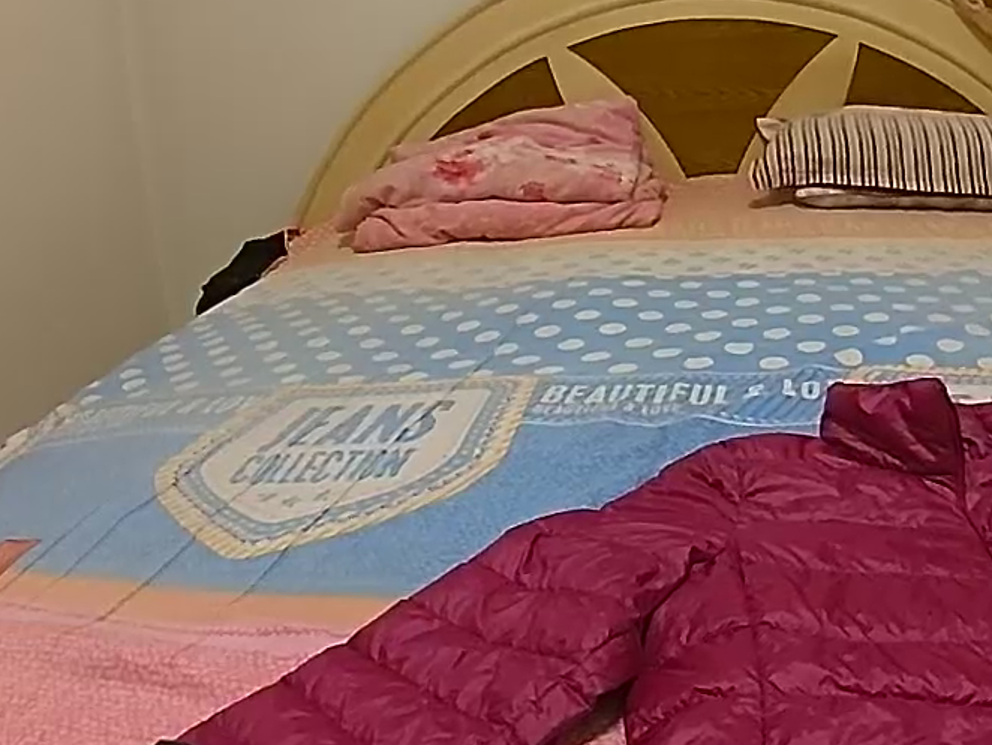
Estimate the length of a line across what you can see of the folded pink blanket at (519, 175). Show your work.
Real size ≈ 57.7 cm
Edges: (346, 195), (651, 160)
Size in pixels = √((651 - 346)² + (195 - 160)²) = 307 px
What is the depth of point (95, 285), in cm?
201.5
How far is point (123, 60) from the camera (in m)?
1.988
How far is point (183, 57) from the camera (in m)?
2.004
